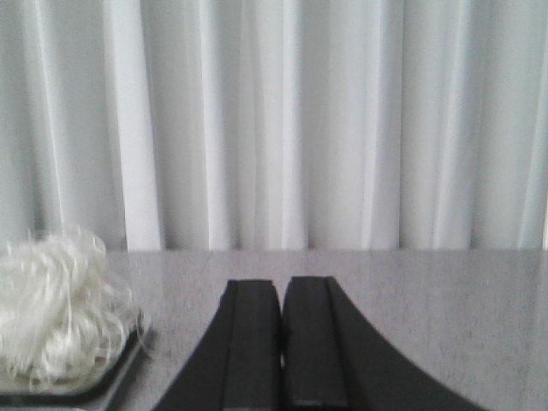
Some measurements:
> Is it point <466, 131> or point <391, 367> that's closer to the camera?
point <391, 367>
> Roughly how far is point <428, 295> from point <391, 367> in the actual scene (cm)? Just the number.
53.3
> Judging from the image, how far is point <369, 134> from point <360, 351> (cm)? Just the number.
67.1
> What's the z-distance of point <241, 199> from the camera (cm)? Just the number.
76.2
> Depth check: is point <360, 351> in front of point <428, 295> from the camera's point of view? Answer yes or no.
Yes.
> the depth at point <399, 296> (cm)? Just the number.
55.9
